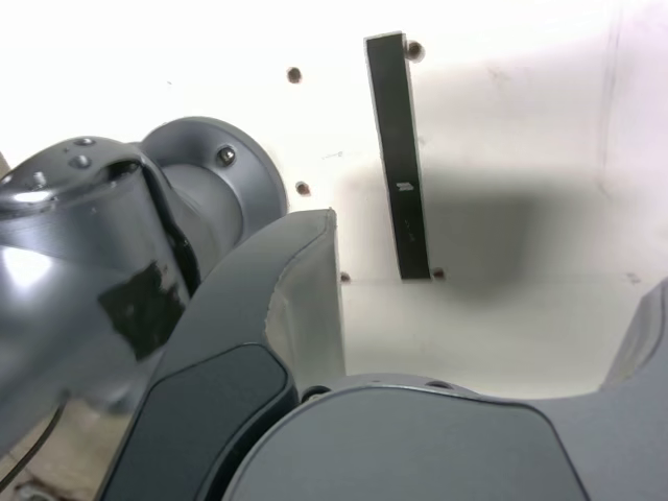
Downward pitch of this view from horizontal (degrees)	55
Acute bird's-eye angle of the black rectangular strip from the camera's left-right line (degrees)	78
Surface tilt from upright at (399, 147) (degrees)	90
